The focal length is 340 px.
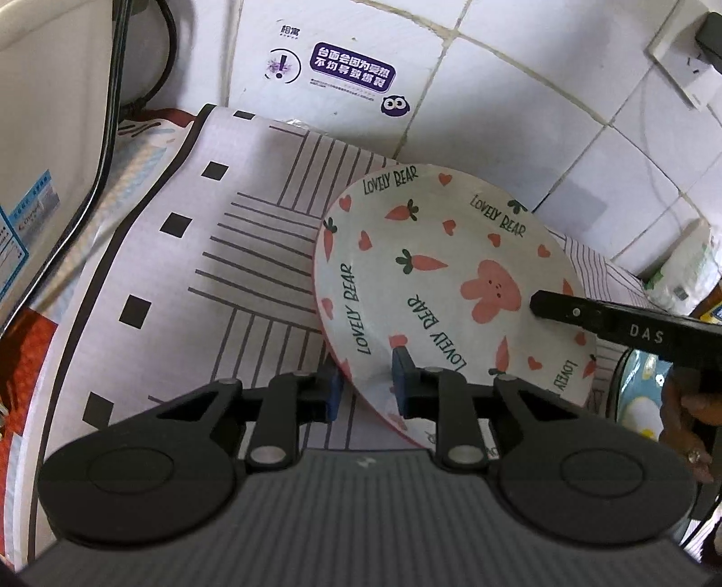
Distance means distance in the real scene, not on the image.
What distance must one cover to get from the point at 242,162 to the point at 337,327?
0.468 ft

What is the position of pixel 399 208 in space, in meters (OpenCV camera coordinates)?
(0.024, -0.047, 0.220)

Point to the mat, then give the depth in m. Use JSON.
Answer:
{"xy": [189, 271], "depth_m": 0.167}

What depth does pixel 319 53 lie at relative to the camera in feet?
0.676

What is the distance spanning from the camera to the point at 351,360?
0.147 m

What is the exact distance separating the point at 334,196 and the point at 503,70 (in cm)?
15.9

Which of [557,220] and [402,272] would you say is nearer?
[402,272]

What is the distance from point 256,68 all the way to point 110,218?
0.156 metres

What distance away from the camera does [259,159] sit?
0.224 m

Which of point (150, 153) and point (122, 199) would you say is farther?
point (150, 153)

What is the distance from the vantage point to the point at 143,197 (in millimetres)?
179

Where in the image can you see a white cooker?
(40, 135)

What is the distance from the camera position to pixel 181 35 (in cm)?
18.6

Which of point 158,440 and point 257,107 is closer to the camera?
point 158,440

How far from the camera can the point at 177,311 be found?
0.505 feet

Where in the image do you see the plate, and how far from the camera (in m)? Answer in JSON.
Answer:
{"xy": [433, 280], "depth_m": 0.209}

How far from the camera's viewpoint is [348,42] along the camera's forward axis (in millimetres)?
197

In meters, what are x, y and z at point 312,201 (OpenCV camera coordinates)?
(-0.034, -0.052, 0.222)

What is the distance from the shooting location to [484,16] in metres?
0.165

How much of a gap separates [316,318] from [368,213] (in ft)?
0.237
